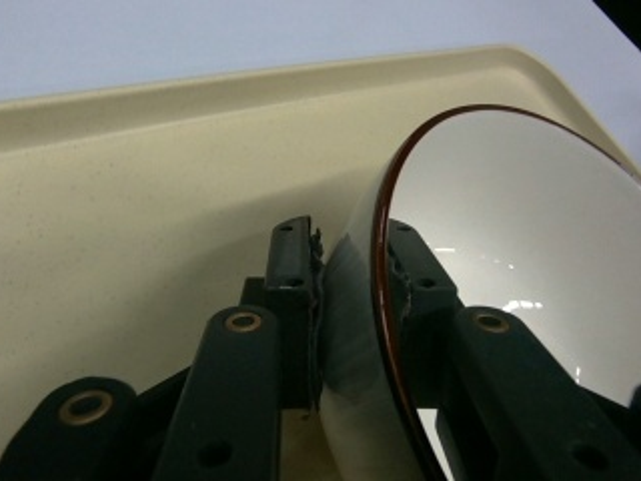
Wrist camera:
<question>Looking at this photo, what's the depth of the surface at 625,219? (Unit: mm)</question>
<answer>It's 154 mm away.</answer>
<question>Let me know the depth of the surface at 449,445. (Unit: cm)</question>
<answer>Estimated at 7.2 cm.</answer>
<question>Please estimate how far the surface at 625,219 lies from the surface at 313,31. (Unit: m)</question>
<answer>About 0.156 m, straight-line.</answer>
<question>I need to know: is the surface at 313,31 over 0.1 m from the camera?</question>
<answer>yes</answer>
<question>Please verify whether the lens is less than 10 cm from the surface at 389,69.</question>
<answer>no</answer>
